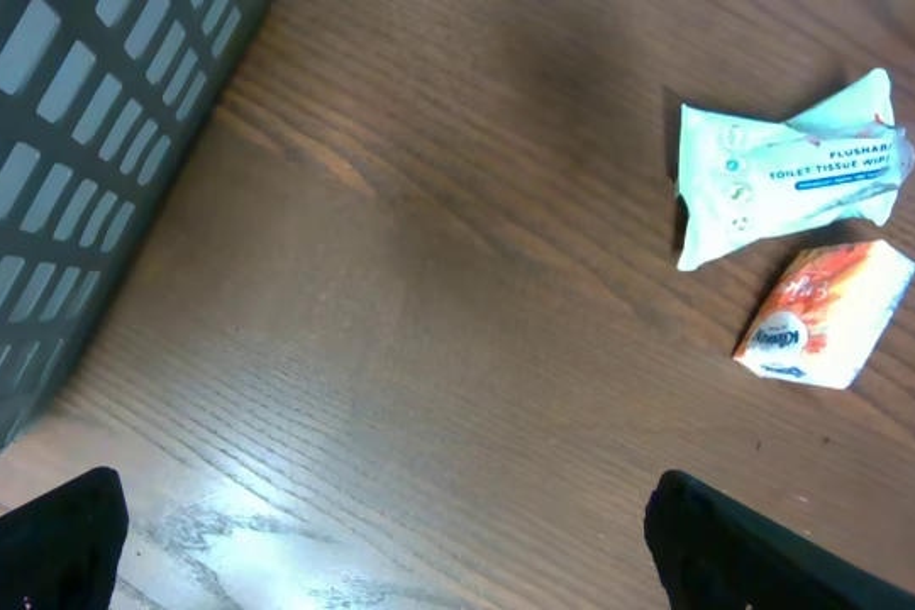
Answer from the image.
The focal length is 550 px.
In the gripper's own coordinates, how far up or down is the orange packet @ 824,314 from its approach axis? 1.9 inches down
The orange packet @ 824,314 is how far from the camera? ~10.5 inches
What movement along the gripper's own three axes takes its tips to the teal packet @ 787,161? 8.0 inches to the right, then 0.7 inches up, then 8.2 inches forward
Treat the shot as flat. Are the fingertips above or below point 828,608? above
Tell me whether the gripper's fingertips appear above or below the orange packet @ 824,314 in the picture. below
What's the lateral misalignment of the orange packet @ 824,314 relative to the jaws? 8.5 inches to the right
